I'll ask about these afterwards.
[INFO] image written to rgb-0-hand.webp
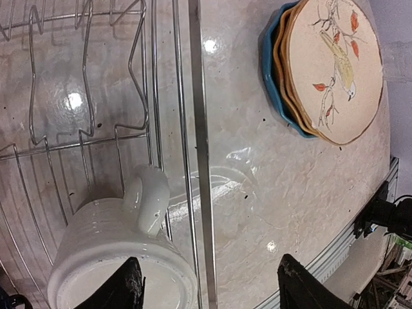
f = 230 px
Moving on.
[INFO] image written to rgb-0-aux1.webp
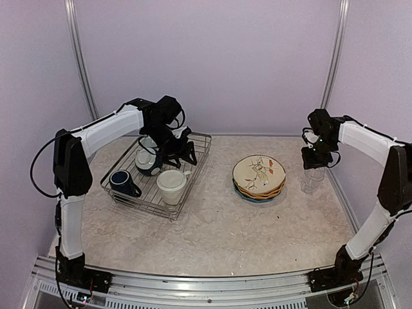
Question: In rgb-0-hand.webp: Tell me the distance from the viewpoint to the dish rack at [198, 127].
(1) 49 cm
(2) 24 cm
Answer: (2)

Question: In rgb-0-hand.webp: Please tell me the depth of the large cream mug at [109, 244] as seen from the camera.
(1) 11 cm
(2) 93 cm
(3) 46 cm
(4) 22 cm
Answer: (1)

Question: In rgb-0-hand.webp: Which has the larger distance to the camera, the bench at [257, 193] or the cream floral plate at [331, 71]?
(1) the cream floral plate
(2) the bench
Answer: (2)

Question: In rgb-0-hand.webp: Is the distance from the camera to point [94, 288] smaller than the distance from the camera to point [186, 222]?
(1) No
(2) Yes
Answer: (2)

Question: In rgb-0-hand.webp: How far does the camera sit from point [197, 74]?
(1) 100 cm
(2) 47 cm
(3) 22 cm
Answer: (3)

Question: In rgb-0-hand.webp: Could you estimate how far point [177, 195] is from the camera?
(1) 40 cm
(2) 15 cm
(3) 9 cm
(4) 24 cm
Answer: (4)

